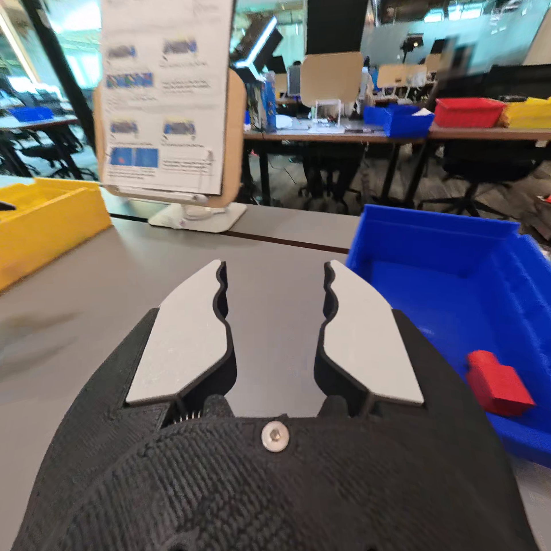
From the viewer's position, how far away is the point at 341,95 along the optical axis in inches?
54.62

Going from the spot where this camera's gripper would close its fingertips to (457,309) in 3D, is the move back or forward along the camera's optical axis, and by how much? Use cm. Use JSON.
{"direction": "forward", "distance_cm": 19.8}

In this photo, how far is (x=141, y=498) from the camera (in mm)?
41

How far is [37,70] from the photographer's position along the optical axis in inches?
182.88

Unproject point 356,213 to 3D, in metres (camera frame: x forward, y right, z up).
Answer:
(2.213, 0.779, 0.592)

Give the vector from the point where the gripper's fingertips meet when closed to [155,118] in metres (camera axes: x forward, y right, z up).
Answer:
(0.308, -0.236, 0.300)

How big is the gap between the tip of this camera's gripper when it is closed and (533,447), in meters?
0.240

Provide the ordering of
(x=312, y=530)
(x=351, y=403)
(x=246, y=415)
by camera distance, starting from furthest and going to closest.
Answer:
1. (x=246, y=415)
2. (x=351, y=403)
3. (x=312, y=530)

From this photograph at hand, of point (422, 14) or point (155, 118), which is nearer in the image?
point (155, 118)

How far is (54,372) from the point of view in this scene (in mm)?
291

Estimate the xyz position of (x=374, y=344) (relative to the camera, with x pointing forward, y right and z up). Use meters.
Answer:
(0.076, 0.032, -0.023)

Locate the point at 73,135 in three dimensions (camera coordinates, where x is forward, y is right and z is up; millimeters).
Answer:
(2949, -2583, 1792)

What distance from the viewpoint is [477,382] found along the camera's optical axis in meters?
0.247

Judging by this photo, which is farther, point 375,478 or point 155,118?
point 155,118

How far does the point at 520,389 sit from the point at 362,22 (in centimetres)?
164.1

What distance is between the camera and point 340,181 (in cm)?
199.8

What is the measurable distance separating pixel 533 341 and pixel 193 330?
34.6 cm

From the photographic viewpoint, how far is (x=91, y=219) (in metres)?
0.538

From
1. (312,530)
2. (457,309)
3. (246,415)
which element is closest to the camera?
(312,530)

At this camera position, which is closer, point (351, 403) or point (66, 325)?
point (351, 403)

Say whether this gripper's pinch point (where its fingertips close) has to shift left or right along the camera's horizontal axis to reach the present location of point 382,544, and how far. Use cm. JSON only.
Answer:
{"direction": "right", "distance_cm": 1.7}

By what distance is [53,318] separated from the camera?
0.359 meters

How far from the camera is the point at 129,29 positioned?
1.428ft

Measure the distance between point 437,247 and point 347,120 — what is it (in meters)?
1.841

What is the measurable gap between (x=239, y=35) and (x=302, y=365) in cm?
541.4

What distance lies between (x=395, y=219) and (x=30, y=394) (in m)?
0.556
